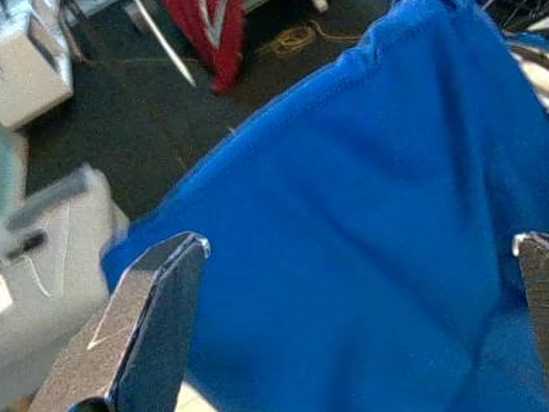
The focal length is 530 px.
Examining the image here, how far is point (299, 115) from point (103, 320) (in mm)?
156

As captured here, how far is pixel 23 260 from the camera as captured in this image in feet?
3.88

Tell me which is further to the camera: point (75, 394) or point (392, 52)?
point (392, 52)

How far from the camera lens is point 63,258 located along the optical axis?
1.15 metres

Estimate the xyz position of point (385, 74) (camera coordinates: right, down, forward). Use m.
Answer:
(0.052, -0.062, 0.242)

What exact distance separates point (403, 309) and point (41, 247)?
1.08m

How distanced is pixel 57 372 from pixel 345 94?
18.1cm

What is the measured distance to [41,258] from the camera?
1.17 m

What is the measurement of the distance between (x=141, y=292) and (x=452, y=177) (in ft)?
0.73

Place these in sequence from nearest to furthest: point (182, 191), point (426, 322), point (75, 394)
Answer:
point (75, 394), point (182, 191), point (426, 322)

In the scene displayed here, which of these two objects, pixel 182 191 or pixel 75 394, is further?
pixel 182 191

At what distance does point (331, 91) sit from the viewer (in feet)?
0.74

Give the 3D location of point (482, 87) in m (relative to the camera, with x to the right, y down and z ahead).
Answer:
(0.107, -0.062, 0.261)

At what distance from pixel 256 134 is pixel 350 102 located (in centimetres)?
4.6

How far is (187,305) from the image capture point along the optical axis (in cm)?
9.9

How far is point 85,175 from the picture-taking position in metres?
1.32

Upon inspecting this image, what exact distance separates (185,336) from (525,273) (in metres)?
0.07

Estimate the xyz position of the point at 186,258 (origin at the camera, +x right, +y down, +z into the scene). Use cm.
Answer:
(-1.6, 1.0, 9.8)

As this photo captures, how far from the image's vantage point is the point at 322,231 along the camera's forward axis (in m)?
0.24

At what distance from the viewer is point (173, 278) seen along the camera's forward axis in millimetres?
92

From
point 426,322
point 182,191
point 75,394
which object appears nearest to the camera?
point 75,394

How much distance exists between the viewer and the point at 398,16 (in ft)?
0.81
